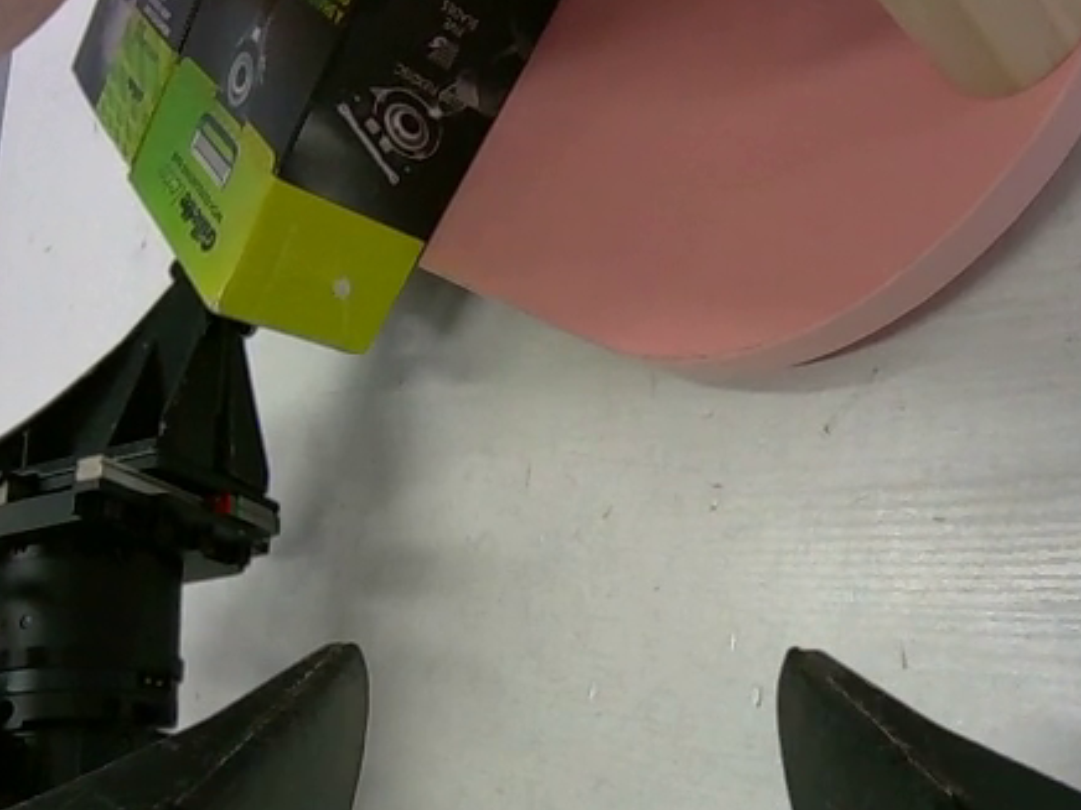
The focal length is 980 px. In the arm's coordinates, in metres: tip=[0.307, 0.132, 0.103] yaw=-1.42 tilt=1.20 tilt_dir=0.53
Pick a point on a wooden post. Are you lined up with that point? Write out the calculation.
Wooden post: pixel (1000, 11)
Spot straight below the gripper: (866, 669)
Error right in the image ~ 0.056 m
Error up in the image ~ 0.110 m
Image right, in the arm's axes = (cos(yaw), sin(yaw)) = (cos(-1.42), sin(-1.42)) = (0.150, -0.989)
Image up, in the arm's axes = (-sin(yaw), cos(yaw)) = (0.989, 0.150)
Move = error right * image right + error up * image up = 0.056 * (0.150, -0.989) + 0.110 * (0.989, 0.150) = (0.117, -0.039) m
New position = tip + move = (0.307, 0.132) + (0.117, -0.039) = (0.424, 0.093) m
Length of the move = sqrt(0.117**2 + (-0.039)**2) = 0.123 m
Lined up (within 0.02 m)? 0.123 >= 0.02, so no
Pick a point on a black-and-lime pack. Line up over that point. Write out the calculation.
Black-and-lime pack: pixel (298, 92)
Spot straight below the gripper: (866, 669)
Error right in the image ~ -0.114 m
Error up in the image ~ 0.155 m
Image right, in the arm's axes = (cos(yaw), sin(yaw)) = (cos(-1.42), sin(-1.42)) = (0.150, -0.989)
Image up, in the arm's axes = (-sin(yaw), cos(yaw)) = (0.989, 0.150)
Move = error right * image right + error up * image up = -0.114 * (0.150, -0.989) + 0.155 * (0.989, 0.150) = (0.136, 0.136) m
New position = tip + move = (0.307, 0.132) + (0.136, 0.136) = (0.443, 0.268) m
Length of the move = sqrt(0.136**2 + 0.136**2) = 0.192 m
Already lined up (within 0.02 m)? 0.192 >= 0.02, so no
